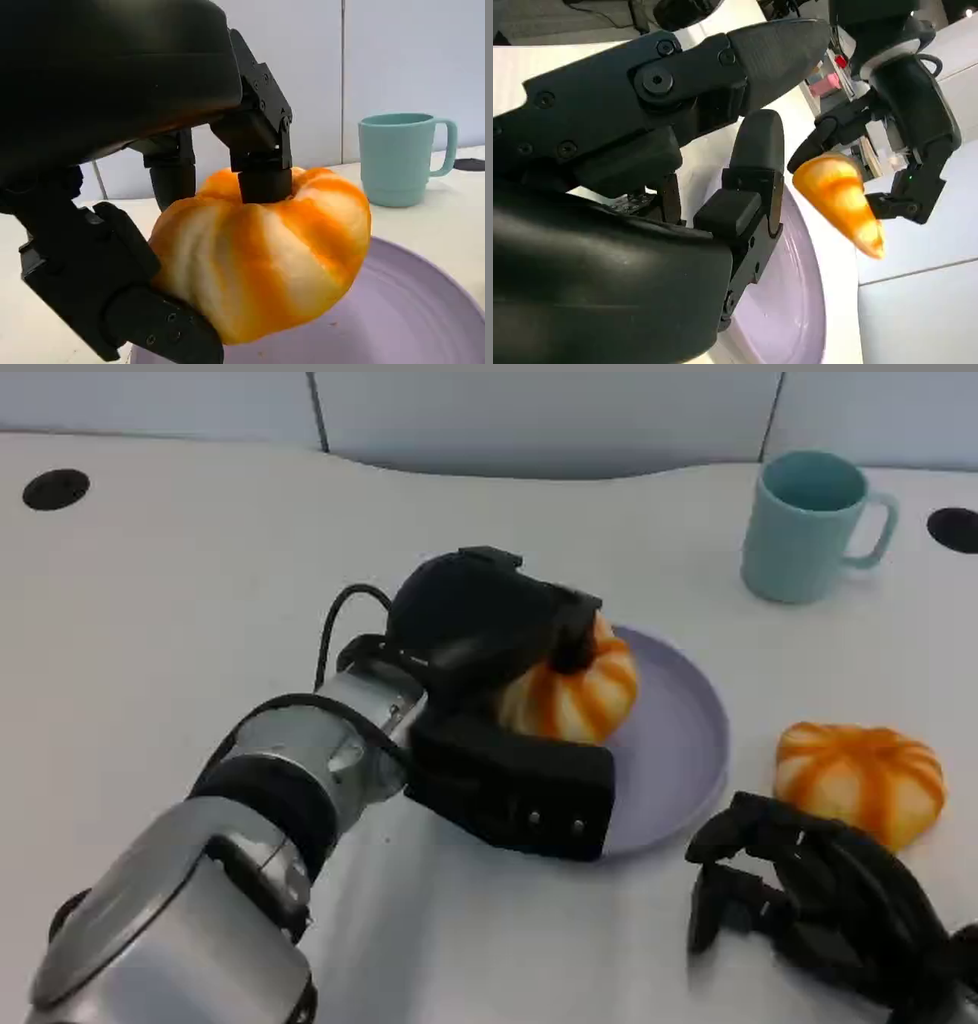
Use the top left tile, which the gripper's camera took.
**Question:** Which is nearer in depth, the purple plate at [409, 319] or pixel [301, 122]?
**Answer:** Should be the purple plate at [409, 319].

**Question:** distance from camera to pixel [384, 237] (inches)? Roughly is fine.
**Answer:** It's about 12 inches away.

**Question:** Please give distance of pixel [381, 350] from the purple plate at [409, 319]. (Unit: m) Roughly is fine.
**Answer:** The distance is about 0.03 metres.

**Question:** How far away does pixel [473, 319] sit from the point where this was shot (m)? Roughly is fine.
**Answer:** Maybe 0.16 metres.

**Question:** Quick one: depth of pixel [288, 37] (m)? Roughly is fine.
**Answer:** The camera is 0.42 metres from pixel [288, 37].

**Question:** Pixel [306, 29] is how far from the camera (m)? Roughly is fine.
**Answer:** It's 0.41 metres away.

